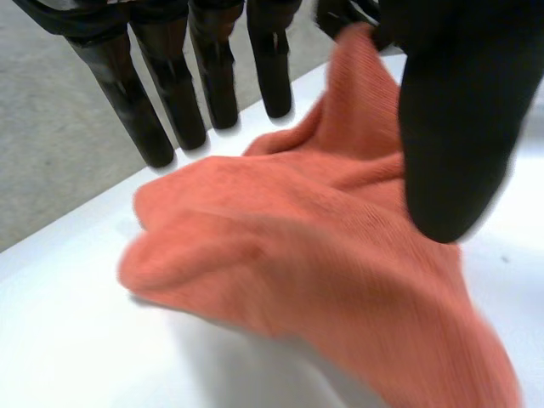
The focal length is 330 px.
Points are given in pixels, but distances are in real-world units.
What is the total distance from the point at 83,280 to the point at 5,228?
0.982ft

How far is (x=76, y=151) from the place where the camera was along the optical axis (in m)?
0.648

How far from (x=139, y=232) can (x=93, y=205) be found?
0.680 ft

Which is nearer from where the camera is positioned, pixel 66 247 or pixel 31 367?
pixel 31 367

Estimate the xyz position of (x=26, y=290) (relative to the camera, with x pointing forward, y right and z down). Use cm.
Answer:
(47.4, -35.3, 12.0)

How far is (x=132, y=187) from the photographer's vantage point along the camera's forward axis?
0.660 metres

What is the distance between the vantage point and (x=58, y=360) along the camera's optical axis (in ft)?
1.139

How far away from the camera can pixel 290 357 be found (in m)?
0.281

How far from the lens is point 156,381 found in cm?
29.9

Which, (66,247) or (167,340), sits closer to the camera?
(167,340)

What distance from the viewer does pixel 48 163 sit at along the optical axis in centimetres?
62.9

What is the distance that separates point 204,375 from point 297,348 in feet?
0.279

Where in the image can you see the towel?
[323, 256]

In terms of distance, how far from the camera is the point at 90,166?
2.193ft

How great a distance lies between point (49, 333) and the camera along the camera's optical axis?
383 millimetres

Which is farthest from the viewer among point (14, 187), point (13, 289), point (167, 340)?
point (14, 187)

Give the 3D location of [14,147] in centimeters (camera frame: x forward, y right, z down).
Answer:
(59.5, -46.4, -10.7)

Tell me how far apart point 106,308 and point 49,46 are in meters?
0.488
